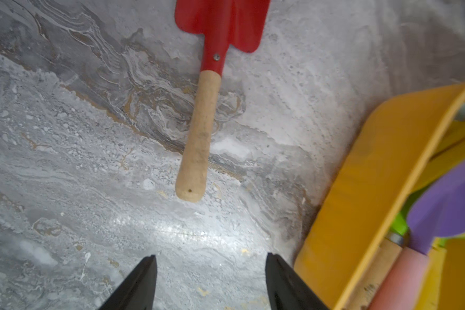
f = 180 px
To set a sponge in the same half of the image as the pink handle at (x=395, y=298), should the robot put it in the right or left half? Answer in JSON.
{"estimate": "right"}
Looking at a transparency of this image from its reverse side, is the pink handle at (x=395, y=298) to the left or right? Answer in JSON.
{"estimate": "left"}
